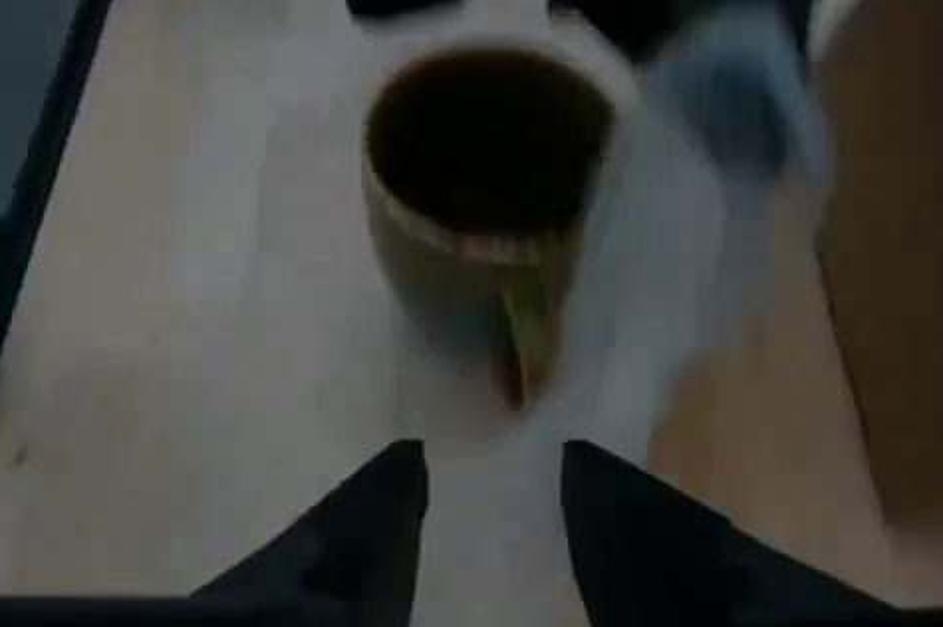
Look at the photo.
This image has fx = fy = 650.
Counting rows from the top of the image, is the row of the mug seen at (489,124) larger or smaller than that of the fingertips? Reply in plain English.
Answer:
The row number is smaller for the mug seen at (489,124).
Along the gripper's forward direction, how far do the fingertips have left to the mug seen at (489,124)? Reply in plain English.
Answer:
187 mm.
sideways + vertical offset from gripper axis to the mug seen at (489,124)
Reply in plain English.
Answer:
You'd go 15 mm right and 53 mm up.
